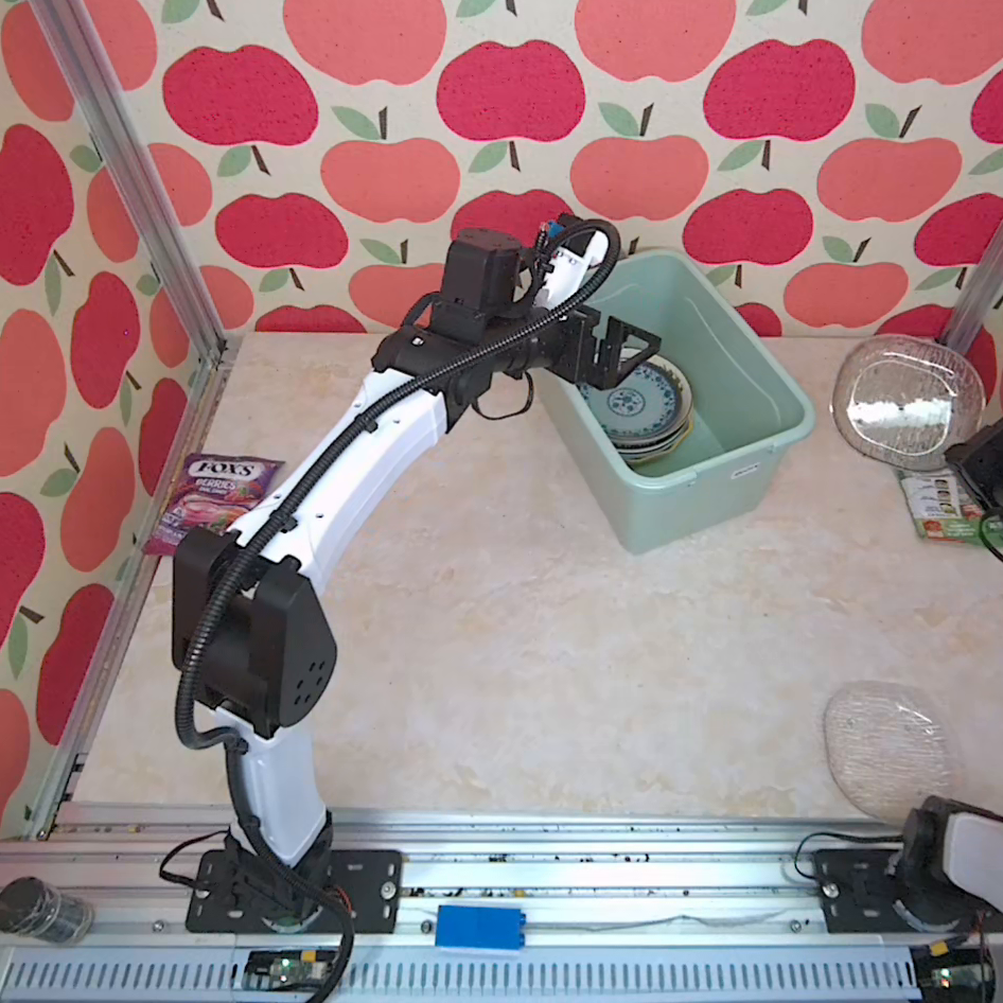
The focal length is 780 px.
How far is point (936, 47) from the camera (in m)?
0.92
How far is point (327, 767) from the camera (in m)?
0.83
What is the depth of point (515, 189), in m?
1.08
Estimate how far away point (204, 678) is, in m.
0.51
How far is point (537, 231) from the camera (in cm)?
69.5
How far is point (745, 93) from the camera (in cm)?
98.3
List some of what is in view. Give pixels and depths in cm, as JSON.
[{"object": "clear textured glass plate", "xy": [850, 729], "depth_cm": 85.4}, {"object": "cream plate with bamboo", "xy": [674, 443], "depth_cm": 107.3}, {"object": "mint green plastic bin", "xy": [750, 405], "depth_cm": 98.7}]
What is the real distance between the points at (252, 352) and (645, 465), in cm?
64.8
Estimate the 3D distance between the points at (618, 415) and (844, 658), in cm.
41.4
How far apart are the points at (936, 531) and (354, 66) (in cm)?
93.8
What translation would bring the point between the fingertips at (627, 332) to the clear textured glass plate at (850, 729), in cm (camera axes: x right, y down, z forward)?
25.2, 43.1, 5.4
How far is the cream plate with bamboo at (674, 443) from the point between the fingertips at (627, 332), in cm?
31.5
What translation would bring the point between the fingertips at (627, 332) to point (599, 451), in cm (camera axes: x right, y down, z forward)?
-2.3, 12.5, 6.8
